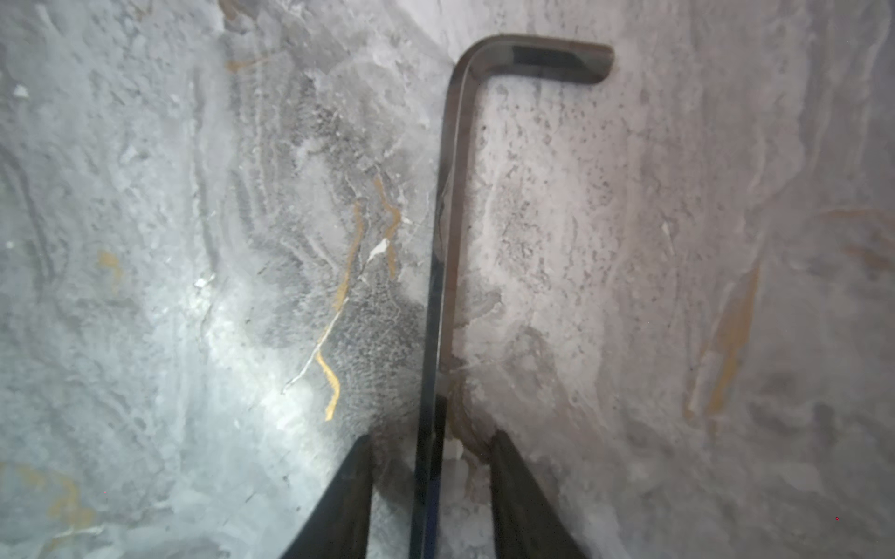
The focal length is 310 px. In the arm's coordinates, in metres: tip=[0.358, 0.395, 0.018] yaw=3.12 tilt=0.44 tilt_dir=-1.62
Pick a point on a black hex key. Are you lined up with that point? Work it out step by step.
Black hex key: pixel (453, 194)
Spot straight below the gripper: (422, 447)
Error right in the picture ~ 0.009 m
Error up in the picture ~ 0.072 m
Picture right, in the arm's axes = (cos(yaw), sin(yaw)) = (cos(3.12), sin(3.12)) = (-1.000, 0.022)
Picture up, in the arm's axes = (-sin(yaw), cos(yaw)) = (-0.022, -1.000)
Move = error right * picture right + error up * picture up = 0.009 * (-1.000, 0.022) + 0.072 * (-0.022, -1.000) = (-0.011, -0.072) m
New position = tip + move = (0.358, 0.395) + (-0.011, -0.072) = (0.347, 0.323) m
Distance to move = sqrt((-0.011)**2 + (-0.072)**2) = 0.073 m
Lined up (within 0.02 m)? 0.073 >= 0.02, so no
